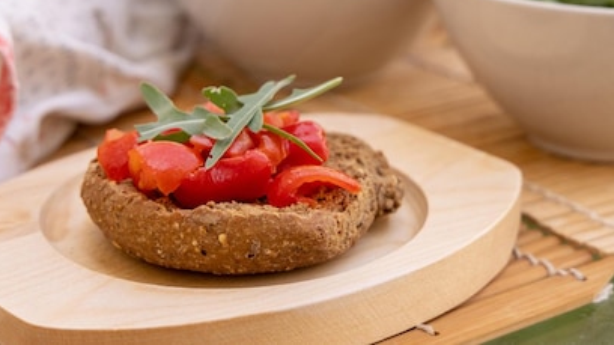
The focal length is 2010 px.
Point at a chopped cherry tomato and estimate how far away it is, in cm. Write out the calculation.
Pixel: (226, 181)
Edge pixels: (173, 196), (270, 167)
Apparent size = √((270 − 173)² + (196 − 167)²) = 101 px
Actual size ≈ 3.3 cm
Distance = focal length × actual size / apparent size = 2010 × 3.3 / 101 = 65.7 cm
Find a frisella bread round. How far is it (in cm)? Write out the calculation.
Pixel: (235, 186)
Edge pixels: (82, 186), (401, 183)
Apparent size = √((401 − 82)² + (186 − 183)²) = 319 px
Actual size ≈ 10.6 cm
Distance = focal length × actual size / apparent size = 2010 × 10.6 / 319 = 66.8 cm
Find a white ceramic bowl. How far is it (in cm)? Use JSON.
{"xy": [611, 48], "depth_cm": 75.0}
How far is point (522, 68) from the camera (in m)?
0.78
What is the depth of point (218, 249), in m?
0.65
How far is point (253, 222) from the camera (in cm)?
64.7
